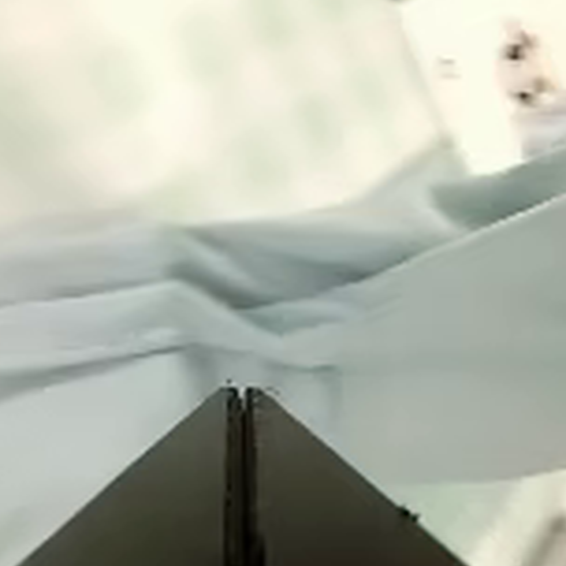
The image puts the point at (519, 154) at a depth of 83 cm.
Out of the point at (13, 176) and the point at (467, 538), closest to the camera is the point at (13, 176).
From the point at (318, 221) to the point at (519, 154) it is 35 cm.
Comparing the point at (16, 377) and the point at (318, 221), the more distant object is the point at (318, 221).
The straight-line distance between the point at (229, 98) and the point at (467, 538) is 37 cm.
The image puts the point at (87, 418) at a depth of 45 cm.
